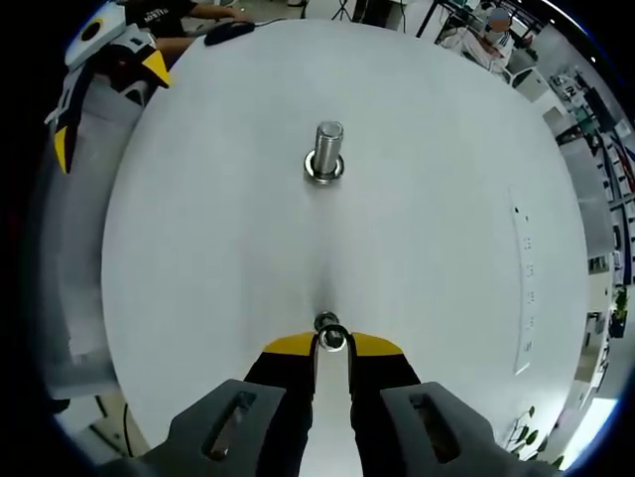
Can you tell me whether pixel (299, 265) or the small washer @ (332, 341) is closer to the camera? the small washer @ (332, 341)
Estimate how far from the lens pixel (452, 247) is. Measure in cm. 19.0 centimetres
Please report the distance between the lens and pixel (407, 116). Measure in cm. 21.9 centimetres
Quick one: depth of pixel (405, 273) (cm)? 18.1 centimetres
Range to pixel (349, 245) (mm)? 181 millimetres
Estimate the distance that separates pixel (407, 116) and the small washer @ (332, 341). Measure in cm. 26.1 centimetres
